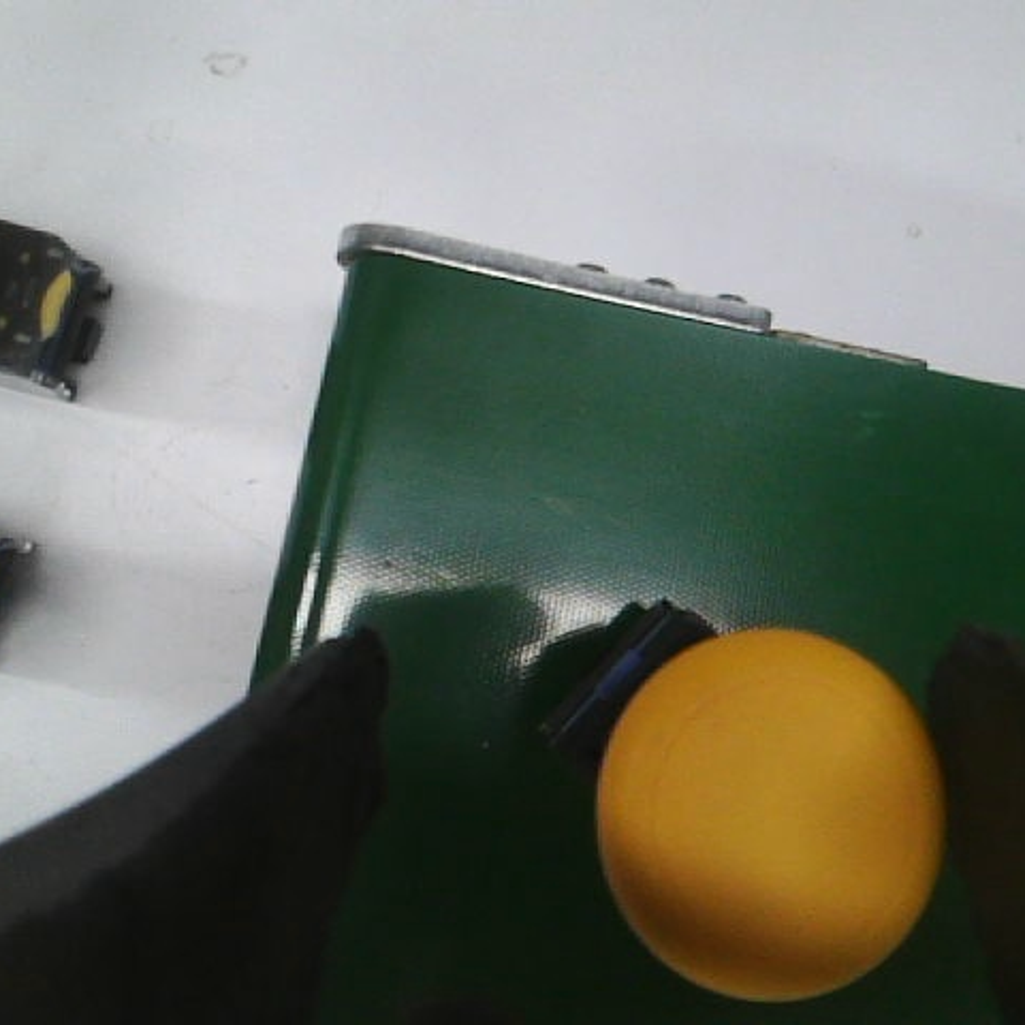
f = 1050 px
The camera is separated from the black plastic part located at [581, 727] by 6.5 inches.
